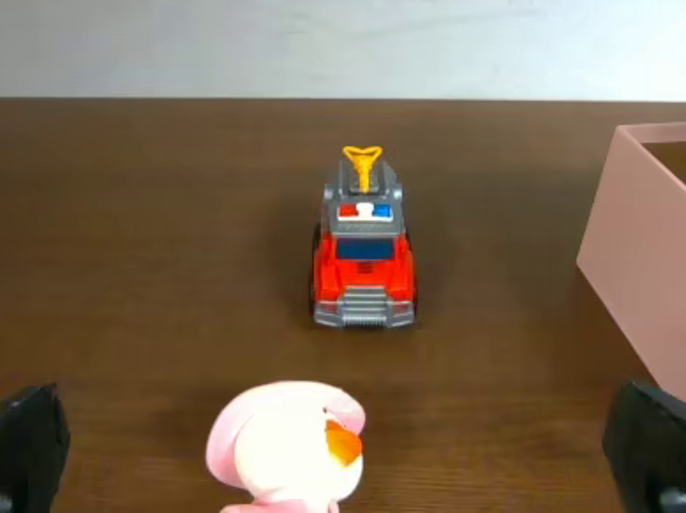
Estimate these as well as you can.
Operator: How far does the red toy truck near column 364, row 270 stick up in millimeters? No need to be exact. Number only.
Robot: 79
